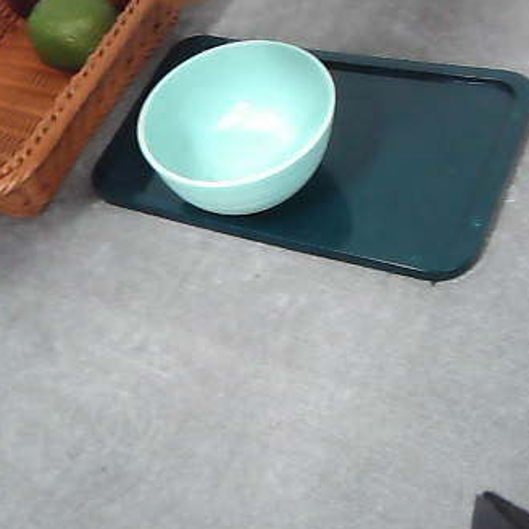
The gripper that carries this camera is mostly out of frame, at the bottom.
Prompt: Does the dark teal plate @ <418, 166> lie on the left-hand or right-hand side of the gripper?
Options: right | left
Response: right

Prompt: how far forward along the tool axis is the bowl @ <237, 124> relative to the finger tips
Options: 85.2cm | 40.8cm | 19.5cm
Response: 40.8cm

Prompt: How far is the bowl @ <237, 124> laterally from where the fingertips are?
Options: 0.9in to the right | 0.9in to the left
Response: 0.9in to the right

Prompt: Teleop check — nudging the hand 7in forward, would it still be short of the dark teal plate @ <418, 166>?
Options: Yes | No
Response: Yes

